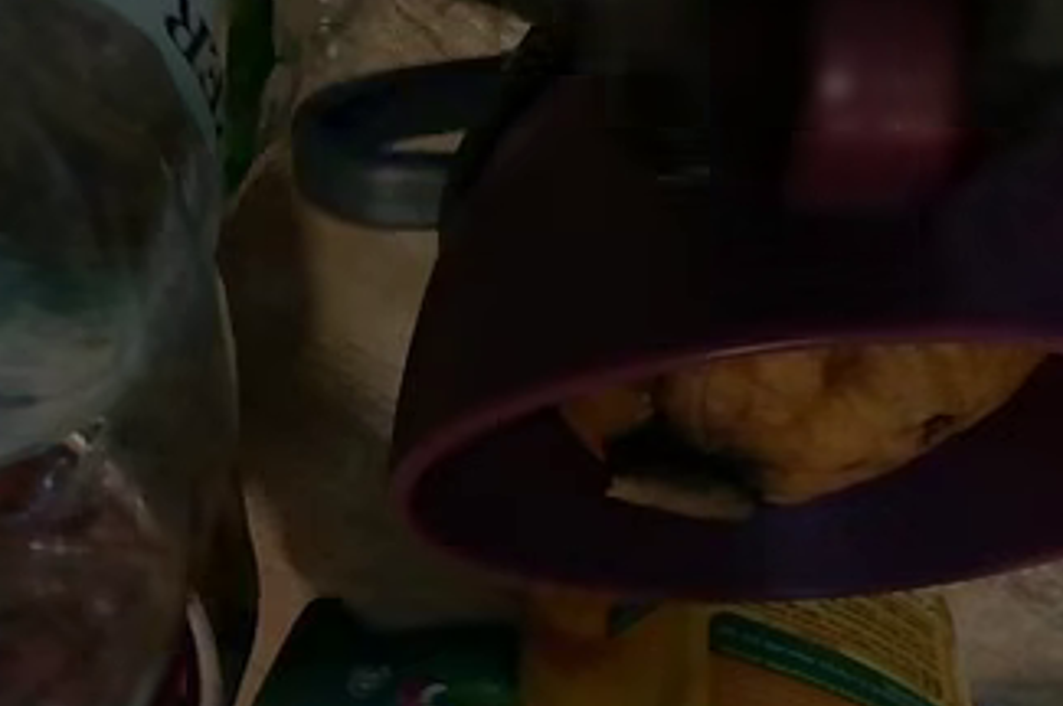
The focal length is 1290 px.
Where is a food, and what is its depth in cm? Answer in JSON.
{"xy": [714, 439], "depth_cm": 18.7}
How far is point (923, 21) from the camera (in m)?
0.087
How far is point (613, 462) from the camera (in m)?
0.200
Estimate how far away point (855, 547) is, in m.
0.189
